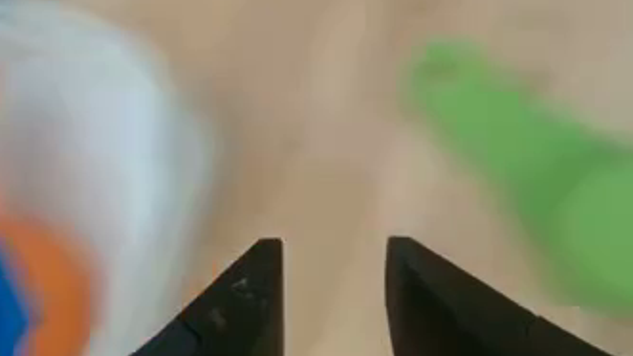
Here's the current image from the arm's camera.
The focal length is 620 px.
1. is the green cup @ (580, 190) left or right of the basket @ (130, 121) in this picture?
right
2. With respect to the picture, does the green cup @ (580, 190) head down or up to reach the basket @ (130, 121)?
up
